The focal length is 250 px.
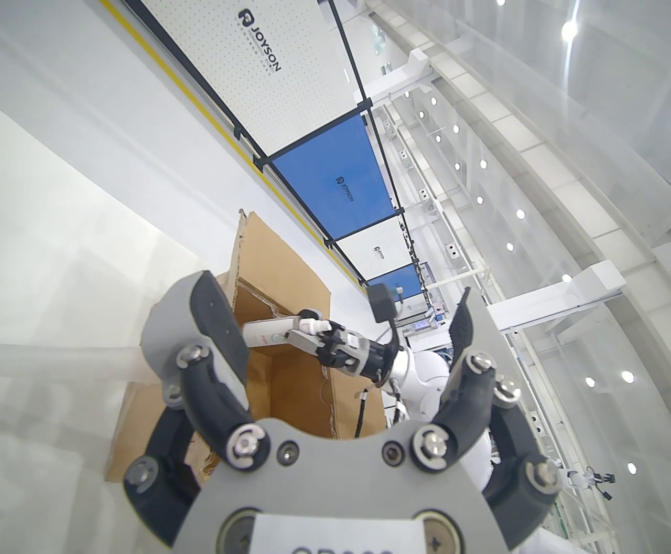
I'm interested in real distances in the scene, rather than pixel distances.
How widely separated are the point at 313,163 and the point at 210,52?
3.633ft

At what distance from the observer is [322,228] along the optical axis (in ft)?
10.386

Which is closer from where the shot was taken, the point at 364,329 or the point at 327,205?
the point at 327,205

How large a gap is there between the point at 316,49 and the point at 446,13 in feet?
21.438

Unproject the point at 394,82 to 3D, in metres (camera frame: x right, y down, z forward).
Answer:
(1.353, -4.851, 6.045)

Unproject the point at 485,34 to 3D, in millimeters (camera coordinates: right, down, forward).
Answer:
(3119, -5224, 4925)

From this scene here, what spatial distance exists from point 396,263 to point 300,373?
3630 mm

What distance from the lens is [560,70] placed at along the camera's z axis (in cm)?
391.2

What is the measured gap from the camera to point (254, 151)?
7.583 ft

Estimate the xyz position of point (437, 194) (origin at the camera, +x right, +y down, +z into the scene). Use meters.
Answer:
(2.876, -2.457, 7.365)

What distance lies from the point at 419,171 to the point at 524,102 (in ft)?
9.311

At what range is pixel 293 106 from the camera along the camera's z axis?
6.433 feet

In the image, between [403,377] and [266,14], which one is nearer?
[403,377]

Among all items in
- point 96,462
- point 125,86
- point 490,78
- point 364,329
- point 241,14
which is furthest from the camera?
point 490,78

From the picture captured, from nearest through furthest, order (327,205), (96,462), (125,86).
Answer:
(96,462)
(125,86)
(327,205)

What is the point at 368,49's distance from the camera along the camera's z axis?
631.7 cm

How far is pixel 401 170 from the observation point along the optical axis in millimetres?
7255

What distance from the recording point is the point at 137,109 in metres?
1.265

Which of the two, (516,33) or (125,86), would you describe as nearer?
(125,86)

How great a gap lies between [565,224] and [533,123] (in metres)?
2.204

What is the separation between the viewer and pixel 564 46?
362.2 cm

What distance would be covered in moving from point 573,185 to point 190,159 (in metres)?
6.225

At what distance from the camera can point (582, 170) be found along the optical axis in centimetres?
438.0
